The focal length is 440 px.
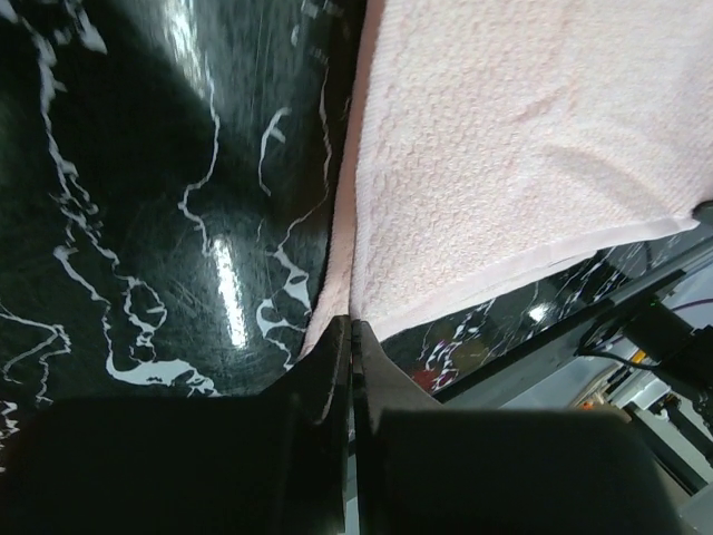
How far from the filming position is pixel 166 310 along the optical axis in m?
0.146

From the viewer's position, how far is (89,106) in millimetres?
94

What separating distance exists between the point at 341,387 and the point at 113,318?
0.089 metres

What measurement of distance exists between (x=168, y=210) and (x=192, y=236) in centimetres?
1.3

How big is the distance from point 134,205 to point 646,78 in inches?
8.05

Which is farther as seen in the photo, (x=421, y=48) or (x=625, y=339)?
(x=625, y=339)

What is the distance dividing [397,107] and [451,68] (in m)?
0.020

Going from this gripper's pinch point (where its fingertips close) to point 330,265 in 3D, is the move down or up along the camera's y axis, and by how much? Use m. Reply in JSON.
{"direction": "up", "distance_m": 0.022}

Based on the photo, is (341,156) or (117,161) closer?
(117,161)

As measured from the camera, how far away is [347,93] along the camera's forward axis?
0.417ft

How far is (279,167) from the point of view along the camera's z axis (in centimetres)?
13.2

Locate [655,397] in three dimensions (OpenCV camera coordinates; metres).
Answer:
(0.973, 0.411, 1.405)

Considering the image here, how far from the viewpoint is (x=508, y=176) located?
16.9cm

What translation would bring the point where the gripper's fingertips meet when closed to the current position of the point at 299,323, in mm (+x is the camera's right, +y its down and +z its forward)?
(-24, 4, 44)

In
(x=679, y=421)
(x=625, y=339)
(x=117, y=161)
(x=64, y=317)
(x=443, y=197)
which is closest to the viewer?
(x=117, y=161)

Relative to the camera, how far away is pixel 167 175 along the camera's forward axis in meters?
0.115

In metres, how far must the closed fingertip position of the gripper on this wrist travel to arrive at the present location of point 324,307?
0.046

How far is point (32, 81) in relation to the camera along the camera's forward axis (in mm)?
86

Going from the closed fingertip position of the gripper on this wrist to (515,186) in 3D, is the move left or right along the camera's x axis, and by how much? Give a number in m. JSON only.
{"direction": "right", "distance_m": 0.065}

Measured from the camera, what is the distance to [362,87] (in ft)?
0.414

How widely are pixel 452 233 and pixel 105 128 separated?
120mm

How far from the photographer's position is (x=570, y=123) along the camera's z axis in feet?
0.567

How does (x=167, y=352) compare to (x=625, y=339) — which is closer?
(x=167, y=352)

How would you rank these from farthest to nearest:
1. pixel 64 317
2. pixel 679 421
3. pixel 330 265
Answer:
pixel 679 421 → pixel 330 265 → pixel 64 317

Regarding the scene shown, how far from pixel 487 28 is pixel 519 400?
0.539 meters

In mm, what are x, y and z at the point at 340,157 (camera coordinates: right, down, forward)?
(-6, -37, 143)

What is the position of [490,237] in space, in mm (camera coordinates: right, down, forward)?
(56, -14, 185)
